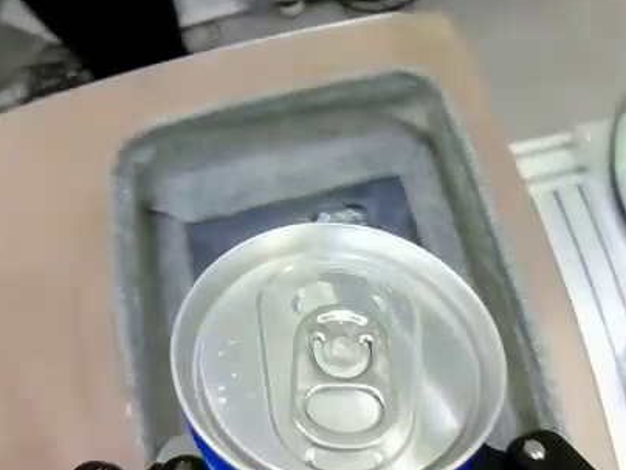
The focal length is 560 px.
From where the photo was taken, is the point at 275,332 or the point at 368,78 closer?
the point at 275,332

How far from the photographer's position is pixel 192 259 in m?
0.39

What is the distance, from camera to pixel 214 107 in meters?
0.36

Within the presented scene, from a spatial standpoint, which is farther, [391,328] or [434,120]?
[434,120]

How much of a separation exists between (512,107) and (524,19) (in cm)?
33.5

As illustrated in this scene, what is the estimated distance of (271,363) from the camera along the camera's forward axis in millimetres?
91

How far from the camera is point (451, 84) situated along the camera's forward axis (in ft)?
1.47

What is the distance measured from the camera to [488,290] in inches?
13.79

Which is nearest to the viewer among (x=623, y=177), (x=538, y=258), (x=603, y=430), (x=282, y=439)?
(x=282, y=439)

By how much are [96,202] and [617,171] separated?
1.645 feet

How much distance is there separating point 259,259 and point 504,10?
5.468ft

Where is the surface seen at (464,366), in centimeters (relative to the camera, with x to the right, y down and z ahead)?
(2.6, 2.2, 9.2)

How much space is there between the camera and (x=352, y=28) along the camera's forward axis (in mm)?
475

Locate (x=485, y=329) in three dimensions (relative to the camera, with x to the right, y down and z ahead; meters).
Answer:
(0.031, 0.017, 0.096)

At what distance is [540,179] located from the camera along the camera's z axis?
55.8 centimetres

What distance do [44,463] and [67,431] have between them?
31 millimetres

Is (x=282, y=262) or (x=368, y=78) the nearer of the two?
(x=282, y=262)

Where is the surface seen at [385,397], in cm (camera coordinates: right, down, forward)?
(1.2, 2.6, 8.7)

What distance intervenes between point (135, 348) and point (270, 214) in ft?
0.48

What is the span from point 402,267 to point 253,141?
0.983 ft

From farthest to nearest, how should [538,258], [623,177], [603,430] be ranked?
1. [623,177]
2. [538,258]
3. [603,430]

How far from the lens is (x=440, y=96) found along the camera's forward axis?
1.153 ft

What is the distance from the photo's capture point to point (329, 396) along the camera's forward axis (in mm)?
87
